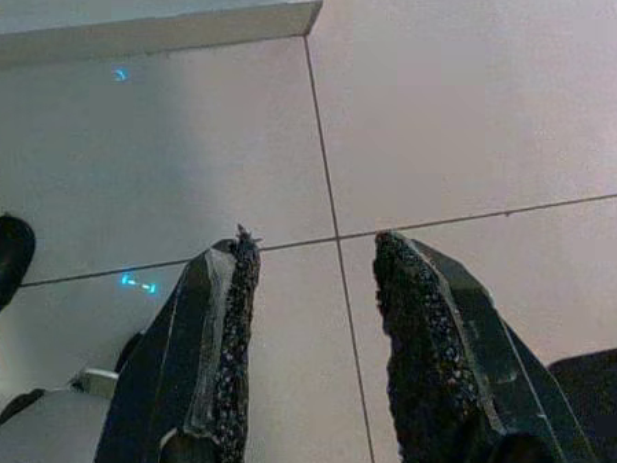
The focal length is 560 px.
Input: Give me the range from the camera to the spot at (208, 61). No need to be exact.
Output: 27 in
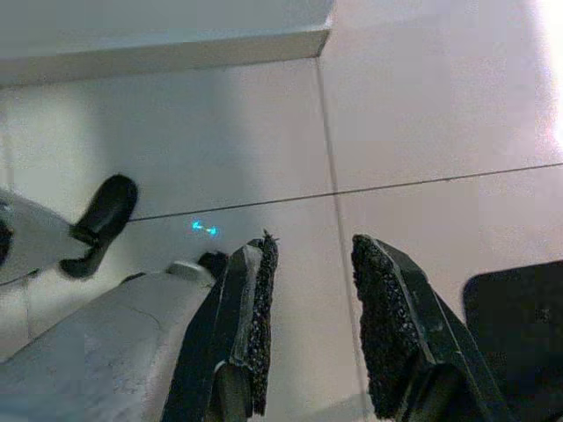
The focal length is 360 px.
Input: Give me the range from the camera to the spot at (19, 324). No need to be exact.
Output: 24 in
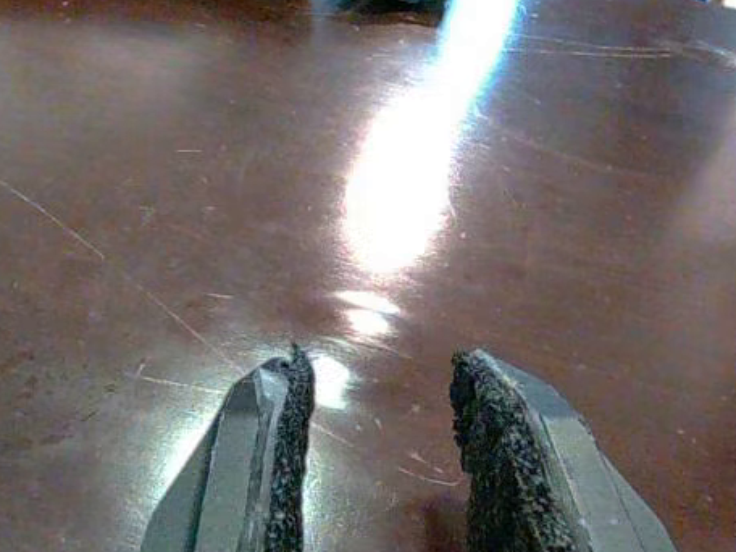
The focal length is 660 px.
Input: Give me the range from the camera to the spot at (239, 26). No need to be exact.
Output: 11 in
